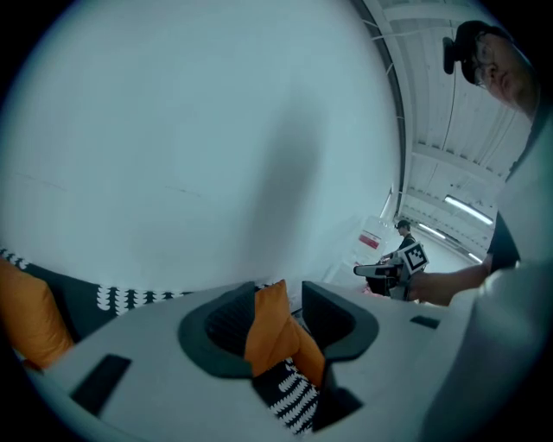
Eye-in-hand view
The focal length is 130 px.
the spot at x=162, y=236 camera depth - 11.5 inches
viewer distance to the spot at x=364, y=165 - 32.6 inches
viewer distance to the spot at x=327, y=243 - 36.1 inches
